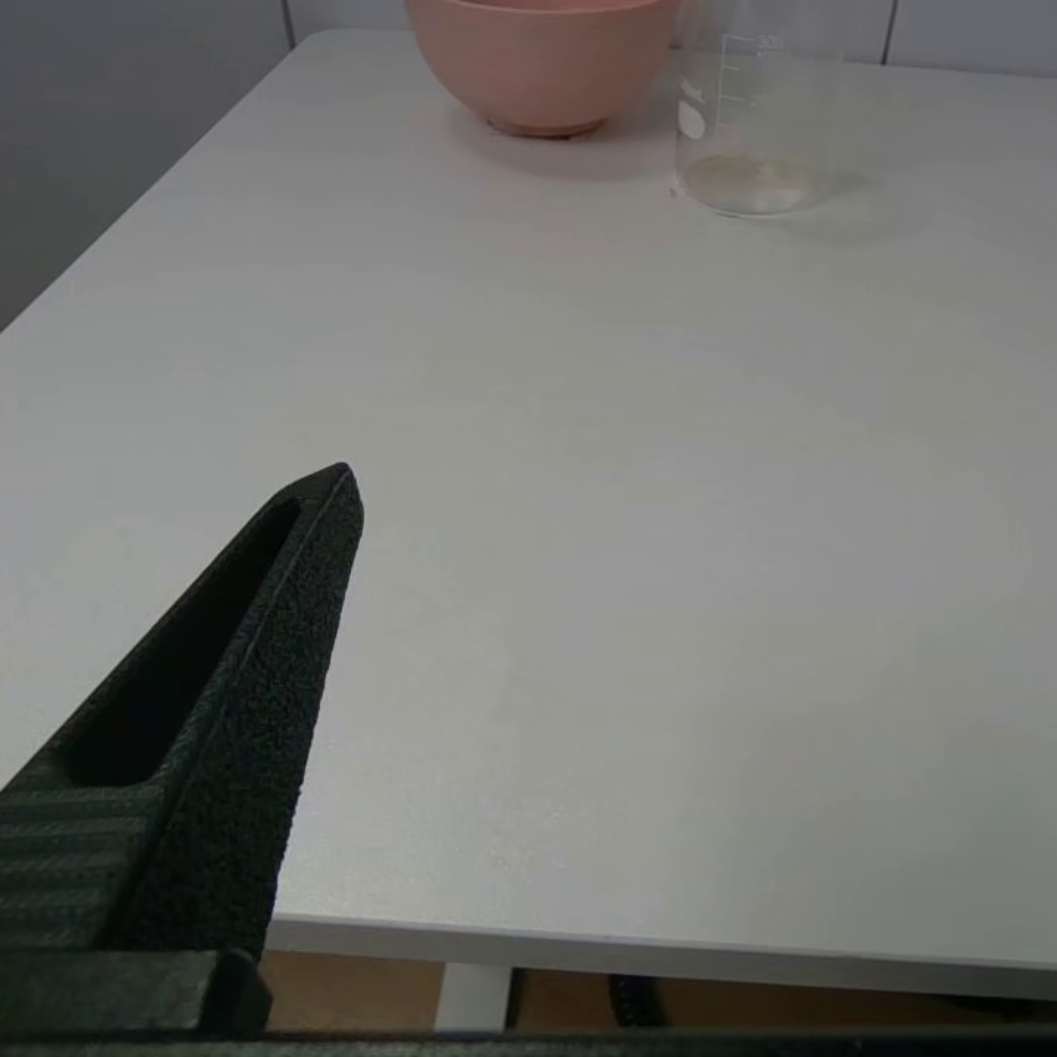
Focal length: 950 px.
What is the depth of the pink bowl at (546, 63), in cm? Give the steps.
Physical size ≈ 11.6 cm
Opposite edges: (430, 68), (658, 68)
Apparent size = 658 - 430 = 228 px
Distance = focal length * physical size / apparent size = 950 * 11.6 / 228 = 48.3 cm
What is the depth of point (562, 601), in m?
0.280
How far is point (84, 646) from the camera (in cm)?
26.1
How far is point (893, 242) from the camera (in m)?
0.440
